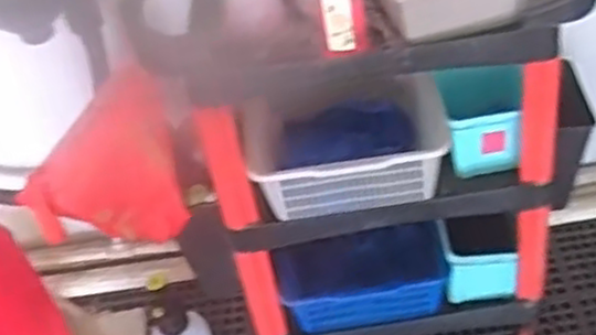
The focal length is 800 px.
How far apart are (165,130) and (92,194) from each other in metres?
0.189

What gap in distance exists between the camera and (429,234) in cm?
172.7

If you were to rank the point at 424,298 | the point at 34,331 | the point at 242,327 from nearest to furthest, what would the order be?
the point at 34,331, the point at 424,298, the point at 242,327

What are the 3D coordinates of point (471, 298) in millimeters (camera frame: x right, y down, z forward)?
(394, 297, 1781)

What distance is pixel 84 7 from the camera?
63.46 inches

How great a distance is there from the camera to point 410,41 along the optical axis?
131.4cm

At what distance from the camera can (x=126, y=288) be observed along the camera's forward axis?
210.6 centimetres

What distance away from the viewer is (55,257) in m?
2.025

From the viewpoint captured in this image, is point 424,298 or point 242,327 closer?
point 424,298

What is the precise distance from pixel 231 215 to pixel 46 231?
0.348 meters

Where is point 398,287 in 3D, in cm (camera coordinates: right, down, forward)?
(21.8, 25.8, 171.0)

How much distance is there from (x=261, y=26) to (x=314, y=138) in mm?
322

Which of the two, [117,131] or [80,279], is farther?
[80,279]

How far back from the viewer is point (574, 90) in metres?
1.660

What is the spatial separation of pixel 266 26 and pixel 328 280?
62.7 centimetres

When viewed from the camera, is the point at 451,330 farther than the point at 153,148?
Yes

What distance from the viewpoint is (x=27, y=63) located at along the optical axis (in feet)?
5.507

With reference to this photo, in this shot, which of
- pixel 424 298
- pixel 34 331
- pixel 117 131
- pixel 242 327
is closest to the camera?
pixel 34 331

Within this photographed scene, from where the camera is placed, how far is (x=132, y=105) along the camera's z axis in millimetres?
1527

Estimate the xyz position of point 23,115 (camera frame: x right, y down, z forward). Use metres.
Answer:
(-0.561, -0.108, 1.739)

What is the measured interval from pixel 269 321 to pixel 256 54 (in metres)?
0.604

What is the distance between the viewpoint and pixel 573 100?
5.421ft

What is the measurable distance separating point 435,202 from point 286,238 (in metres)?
0.301
